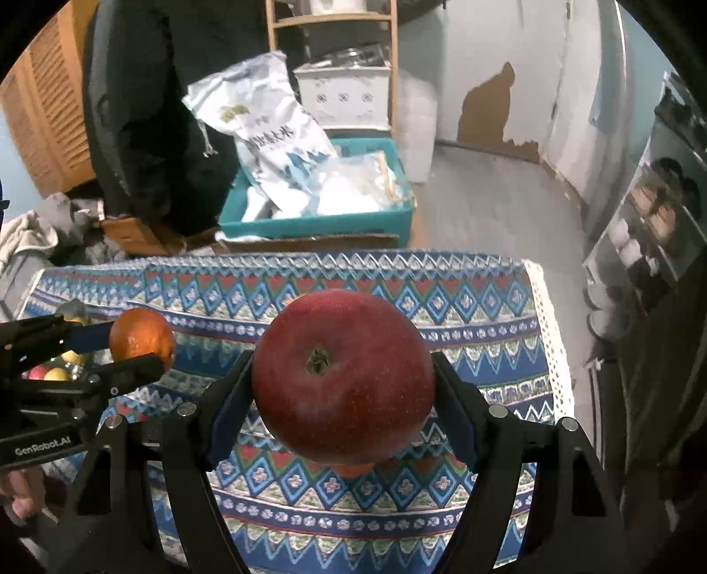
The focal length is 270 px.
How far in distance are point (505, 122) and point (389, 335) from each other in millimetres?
1655

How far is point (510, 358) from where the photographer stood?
259 mm

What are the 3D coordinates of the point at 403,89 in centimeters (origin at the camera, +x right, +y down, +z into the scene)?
(21.2, -67.8, 74.7)

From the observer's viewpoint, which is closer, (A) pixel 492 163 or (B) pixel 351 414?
(B) pixel 351 414

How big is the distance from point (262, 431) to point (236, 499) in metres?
0.084

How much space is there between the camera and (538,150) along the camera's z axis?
3.881 feet

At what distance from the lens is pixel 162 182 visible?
511 millimetres

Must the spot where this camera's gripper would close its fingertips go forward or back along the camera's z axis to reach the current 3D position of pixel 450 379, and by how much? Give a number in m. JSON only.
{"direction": "back", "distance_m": 0.047}

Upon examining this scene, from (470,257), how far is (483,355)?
0.429 feet

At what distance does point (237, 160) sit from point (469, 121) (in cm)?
129.1

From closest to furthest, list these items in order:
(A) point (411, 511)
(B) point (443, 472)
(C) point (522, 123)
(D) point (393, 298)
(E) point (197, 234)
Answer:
(A) point (411, 511) → (B) point (443, 472) → (D) point (393, 298) → (E) point (197, 234) → (C) point (522, 123)

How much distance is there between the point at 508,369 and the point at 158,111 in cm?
73.9

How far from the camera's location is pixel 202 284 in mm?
344

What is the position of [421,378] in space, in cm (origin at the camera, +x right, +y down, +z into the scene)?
(2.5, 2.9, 7.9)

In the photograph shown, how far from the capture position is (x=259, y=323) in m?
0.320

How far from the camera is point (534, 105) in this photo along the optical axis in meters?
0.972

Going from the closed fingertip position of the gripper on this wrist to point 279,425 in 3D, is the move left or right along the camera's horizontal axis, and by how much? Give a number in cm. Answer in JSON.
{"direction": "left", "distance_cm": 2.1}

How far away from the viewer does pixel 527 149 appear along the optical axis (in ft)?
3.954

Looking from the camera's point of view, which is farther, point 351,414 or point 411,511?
point 411,511

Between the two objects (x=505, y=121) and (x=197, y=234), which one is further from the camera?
(x=505, y=121)

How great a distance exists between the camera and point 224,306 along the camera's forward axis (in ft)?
1.089

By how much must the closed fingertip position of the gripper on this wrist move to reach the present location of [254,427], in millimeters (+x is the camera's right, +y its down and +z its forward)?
(-94, 114, 122)

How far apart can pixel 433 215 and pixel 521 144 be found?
94.0cm

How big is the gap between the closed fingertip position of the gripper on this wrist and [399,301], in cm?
20.3

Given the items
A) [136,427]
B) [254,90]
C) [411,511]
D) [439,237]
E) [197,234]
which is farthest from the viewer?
[439,237]

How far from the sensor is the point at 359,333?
79 mm

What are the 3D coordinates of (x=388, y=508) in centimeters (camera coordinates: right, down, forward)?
(4.4, 21.0, 19.0)
